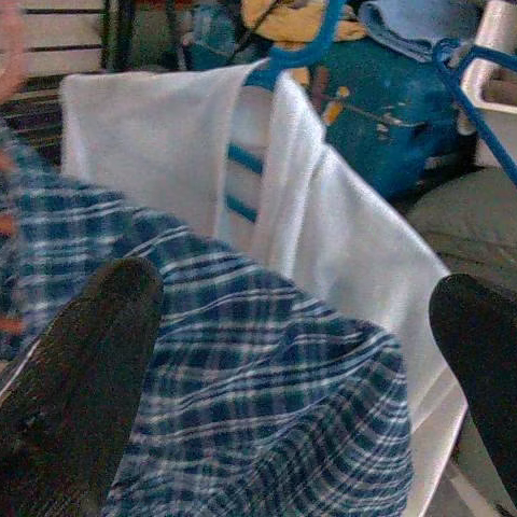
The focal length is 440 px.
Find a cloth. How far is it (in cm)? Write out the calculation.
Pixel: (409, 27)
Opposite edges: (367, 31), (475, 31)
Size in the image = 475 - 367 = 108 px
Real size ≈ 18.4 cm
Distance from the camera = focal length · real size / size in the image = 440 · 18.4 / 108 = 75.0 cm
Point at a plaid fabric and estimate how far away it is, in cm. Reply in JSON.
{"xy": [273, 414], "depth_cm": 21.5}
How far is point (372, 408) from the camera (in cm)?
21.5
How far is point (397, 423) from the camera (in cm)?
21.8
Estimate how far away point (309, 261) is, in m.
0.292
